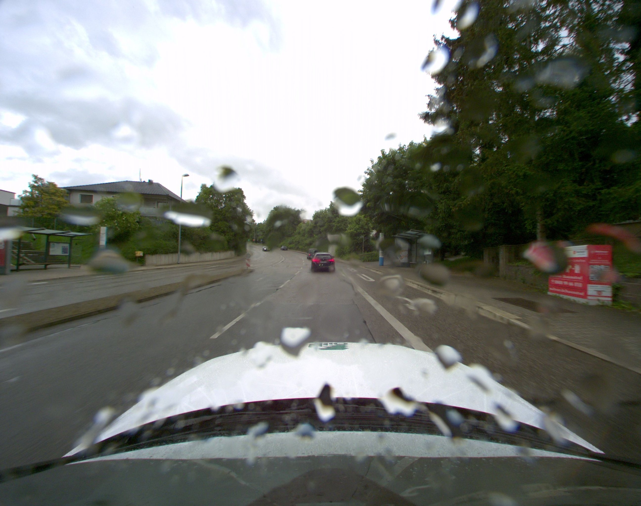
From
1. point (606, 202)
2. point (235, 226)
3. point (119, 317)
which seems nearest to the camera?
point (119, 317)

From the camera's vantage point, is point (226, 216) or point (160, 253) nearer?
point (160, 253)

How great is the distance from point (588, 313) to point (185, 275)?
64.8ft

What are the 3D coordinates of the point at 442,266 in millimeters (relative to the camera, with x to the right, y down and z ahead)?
(9885, 1239, 20130)

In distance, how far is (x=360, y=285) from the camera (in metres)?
11.0

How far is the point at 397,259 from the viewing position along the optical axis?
72.2 feet

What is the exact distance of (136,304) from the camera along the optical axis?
7057 mm

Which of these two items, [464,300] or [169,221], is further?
[169,221]

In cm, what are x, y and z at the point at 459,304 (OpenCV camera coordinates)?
(393, 153, 701)

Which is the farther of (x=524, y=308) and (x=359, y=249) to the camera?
(x=359, y=249)

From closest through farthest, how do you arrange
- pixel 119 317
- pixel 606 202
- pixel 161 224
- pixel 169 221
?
pixel 119 317 → pixel 606 202 → pixel 161 224 → pixel 169 221

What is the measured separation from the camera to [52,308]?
6969 mm

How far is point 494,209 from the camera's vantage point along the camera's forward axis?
50.5ft

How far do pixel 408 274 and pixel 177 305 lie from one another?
476 inches

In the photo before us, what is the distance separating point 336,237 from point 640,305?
169 feet

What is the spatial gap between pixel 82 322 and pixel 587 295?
12.6 metres

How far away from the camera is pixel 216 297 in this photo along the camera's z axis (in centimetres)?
830

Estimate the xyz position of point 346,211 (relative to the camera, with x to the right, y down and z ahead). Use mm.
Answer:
(5425, -9911, 60368)

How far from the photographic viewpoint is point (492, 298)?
720cm

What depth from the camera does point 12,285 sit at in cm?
1253

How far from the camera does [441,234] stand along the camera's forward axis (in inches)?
599

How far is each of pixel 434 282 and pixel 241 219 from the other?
3969 centimetres

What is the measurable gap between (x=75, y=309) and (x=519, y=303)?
458 inches
